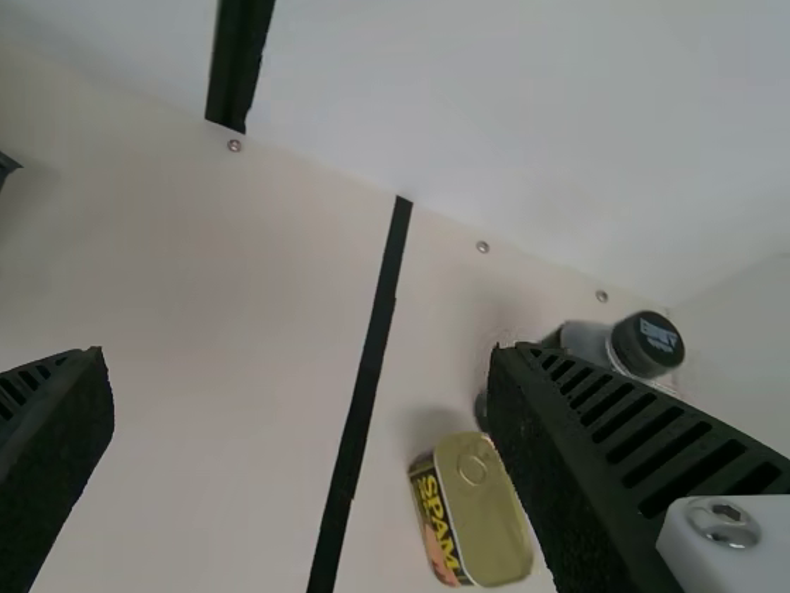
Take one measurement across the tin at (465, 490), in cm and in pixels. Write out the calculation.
Physical size: about 10.0 cm
Edges: (452, 434), (488, 586)
Size in the image = sqrt((488 - 452)^2 + (586 - 434)^2) = 156 px
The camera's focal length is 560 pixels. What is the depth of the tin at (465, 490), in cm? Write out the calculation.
Depth = focal length * physical size / size in the image = 560 * 10.0 / 156 = 35.9 cm
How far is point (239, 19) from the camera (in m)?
0.42
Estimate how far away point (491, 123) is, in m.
0.46
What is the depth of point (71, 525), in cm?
33.5
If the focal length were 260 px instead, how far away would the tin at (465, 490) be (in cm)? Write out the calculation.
Depth = focal length * physical size / size in the image = 260 * 10.0 / 156 = 16.7 cm
